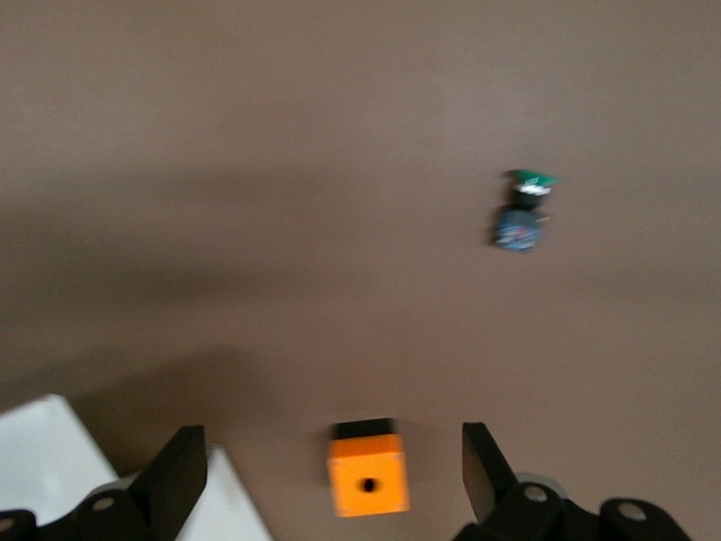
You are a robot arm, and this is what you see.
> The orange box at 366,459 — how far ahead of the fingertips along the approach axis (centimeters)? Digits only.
27.8
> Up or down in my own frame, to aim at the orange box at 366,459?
down
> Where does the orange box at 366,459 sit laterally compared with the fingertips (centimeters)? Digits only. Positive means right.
1.7
